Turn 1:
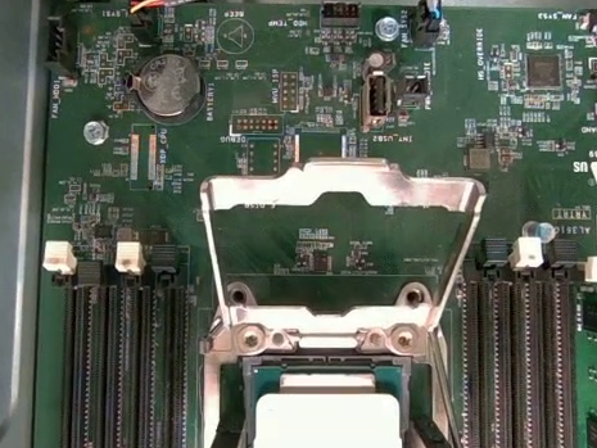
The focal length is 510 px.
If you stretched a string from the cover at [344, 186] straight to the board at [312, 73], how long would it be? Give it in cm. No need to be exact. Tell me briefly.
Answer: roughly 7 cm
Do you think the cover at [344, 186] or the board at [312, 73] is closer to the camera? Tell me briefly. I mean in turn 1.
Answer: the cover
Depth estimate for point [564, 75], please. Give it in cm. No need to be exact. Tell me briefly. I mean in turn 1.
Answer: It's roughly 17 cm from the lens.
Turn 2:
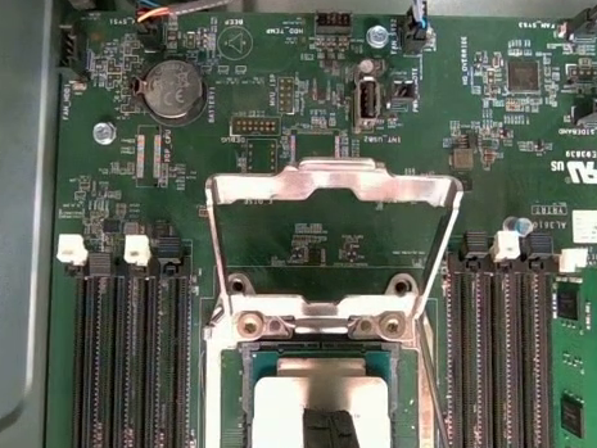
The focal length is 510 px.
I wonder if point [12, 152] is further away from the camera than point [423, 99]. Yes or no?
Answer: No.
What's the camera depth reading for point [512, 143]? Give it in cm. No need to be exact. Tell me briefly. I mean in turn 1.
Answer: Somewhere near 16 cm.
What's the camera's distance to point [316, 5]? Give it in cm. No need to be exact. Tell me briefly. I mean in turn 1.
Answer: Around 17 cm.
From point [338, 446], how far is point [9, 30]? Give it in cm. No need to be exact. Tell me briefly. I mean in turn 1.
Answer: It comes to 16 cm.
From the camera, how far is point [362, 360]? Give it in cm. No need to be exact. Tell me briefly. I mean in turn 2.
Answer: Approximately 16 cm.
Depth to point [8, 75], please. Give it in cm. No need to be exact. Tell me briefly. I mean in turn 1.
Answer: Approximately 15 cm.
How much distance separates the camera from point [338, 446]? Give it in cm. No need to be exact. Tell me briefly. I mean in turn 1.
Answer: Roughly 15 cm from the viewpoint.
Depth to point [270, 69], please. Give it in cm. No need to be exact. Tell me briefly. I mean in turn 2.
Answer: Estimated at 18 cm.
